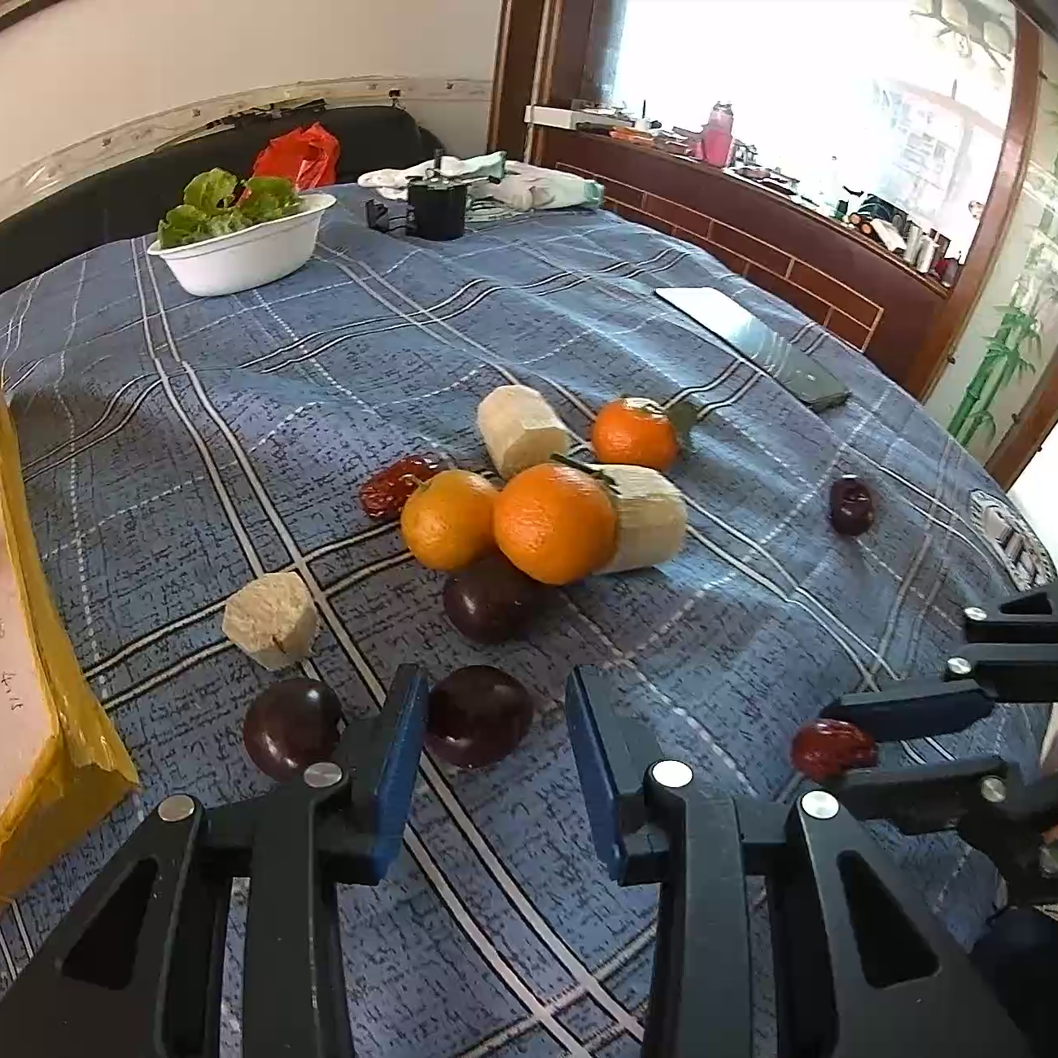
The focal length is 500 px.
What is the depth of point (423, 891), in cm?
10.3
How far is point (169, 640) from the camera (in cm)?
13.9
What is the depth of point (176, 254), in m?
0.247
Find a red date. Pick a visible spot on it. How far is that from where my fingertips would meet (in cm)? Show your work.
Where the fingertips would meet: pixel (497, 678), depth ≈ 13.1 cm
Red date: pixel (384, 494), depth ≈ 17.2 cm
Forward = object depth − fingertip depth = 17.2 − 13.1 = 4.1 cm
Right of the fingertips ≈ -3.9 cm
Down from the fingertips ≈ -5.4 cm
Straight-line distance = √(forward² + right² + down²) = √(4.1² + (-3.9)² + (-5.4)²) = 7.8 cm
